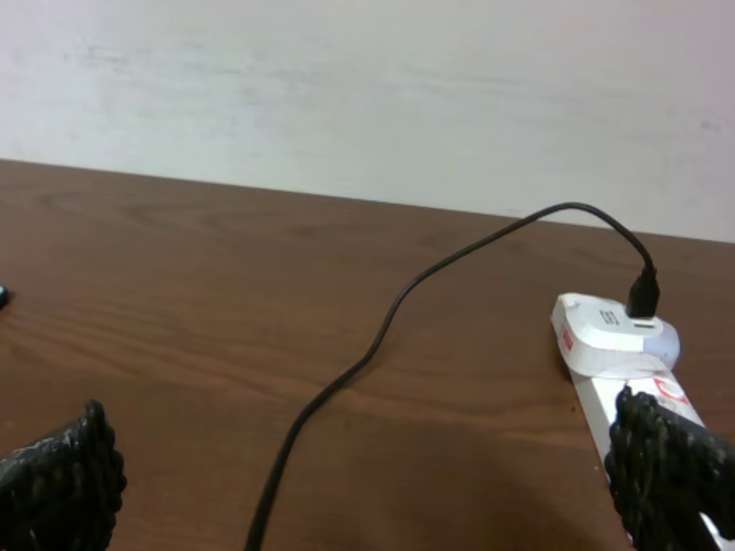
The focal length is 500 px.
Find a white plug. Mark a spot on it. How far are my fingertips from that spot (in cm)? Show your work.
Where the fingertips would meet: pixel (352, 455), depth ≈ 9.5 cm
White plug: pixel (614, 346), depth ≈ 31.1 cm
Ahead = object depth − fingertip depth = 31.1 − 9.5 = 21.6 cm
Right of the fingertips ≈ 16.4 cm
Down from the fingertips ≈ 1.1 cm
Straight-line distance = √(ahead² + right² + down²) = √(21.6² + 16.4² + 1.1²) = 27.1 cm
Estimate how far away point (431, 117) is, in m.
0.565
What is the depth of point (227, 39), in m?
0.553
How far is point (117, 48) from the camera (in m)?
0.575
